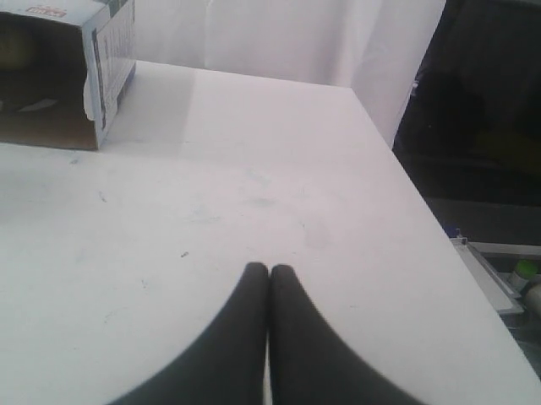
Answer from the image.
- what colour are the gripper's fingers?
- the gripper's fingers are black.
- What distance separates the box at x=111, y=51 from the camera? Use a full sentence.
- The photo places the box at x=111, y=51 at a depth of 494 millimetres.
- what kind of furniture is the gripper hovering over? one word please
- table
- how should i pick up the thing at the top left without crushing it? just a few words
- grip it gently by its edges
